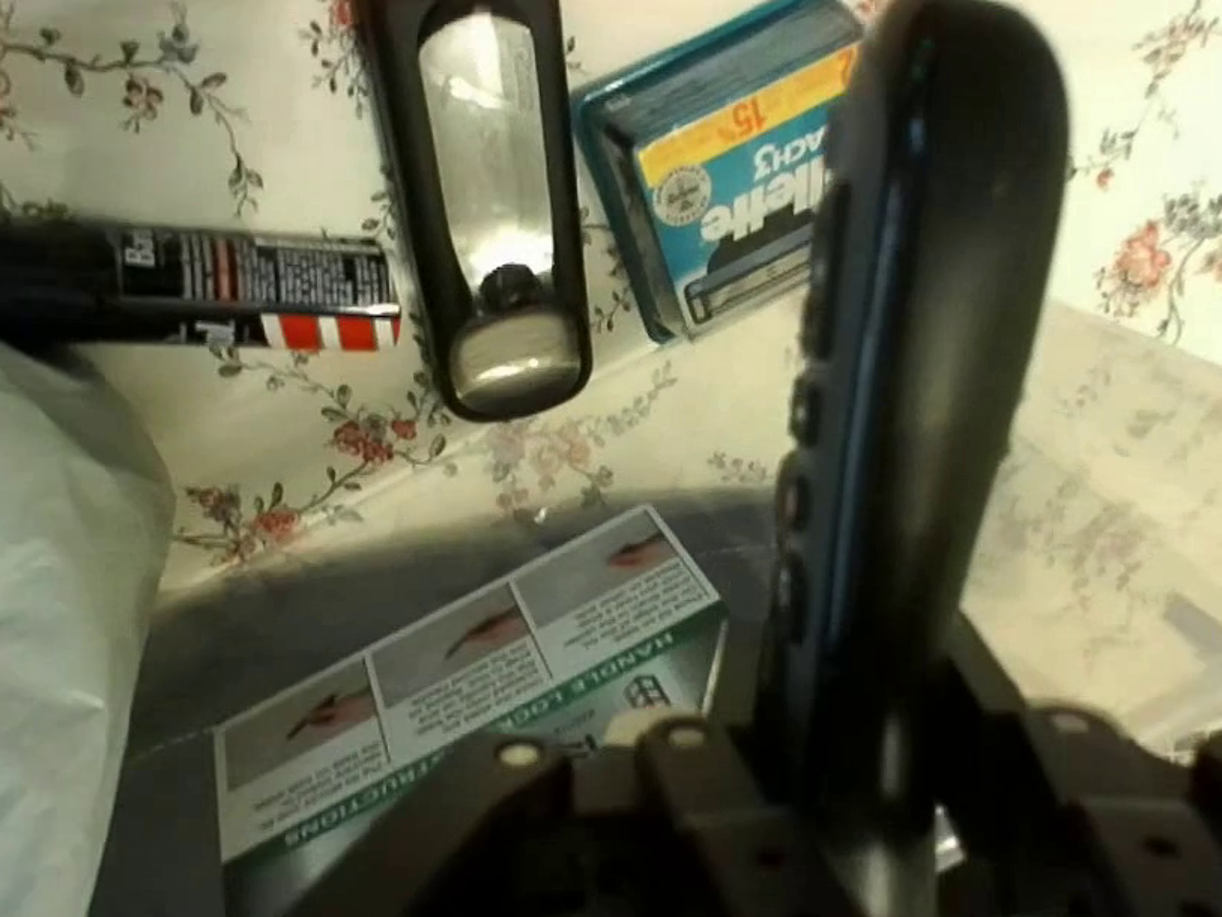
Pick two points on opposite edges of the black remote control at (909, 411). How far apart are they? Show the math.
Real size: about 2.7 cm
Endpoints: (794, 395), (1009, 425)
Size in the image = sqrt((1009 - 794)^2 + (425 - 395)^2) = 217 px
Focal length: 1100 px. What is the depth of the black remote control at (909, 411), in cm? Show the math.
Distance = focal length * real size / size in the image = 1100 * 2.7 / 217 = 13.7 cm
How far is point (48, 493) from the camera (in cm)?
26.7
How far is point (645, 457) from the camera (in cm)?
47.5
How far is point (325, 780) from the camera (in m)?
0.306
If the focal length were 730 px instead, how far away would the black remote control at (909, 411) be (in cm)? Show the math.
Distance = focal length * real size / size in the image = 730 * 2.7 / 217 = 9.1 cm
